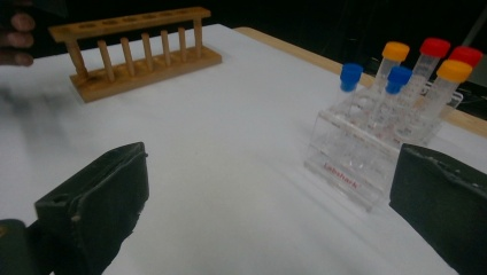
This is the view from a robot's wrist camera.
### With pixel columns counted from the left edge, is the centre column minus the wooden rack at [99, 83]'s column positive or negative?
positive

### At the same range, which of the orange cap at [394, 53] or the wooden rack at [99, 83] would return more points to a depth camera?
the wooden rack

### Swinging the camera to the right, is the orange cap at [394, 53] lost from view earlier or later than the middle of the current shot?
later

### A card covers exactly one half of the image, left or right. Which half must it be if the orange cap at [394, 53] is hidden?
right

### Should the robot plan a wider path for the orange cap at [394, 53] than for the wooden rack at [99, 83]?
no

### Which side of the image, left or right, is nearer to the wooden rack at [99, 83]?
left

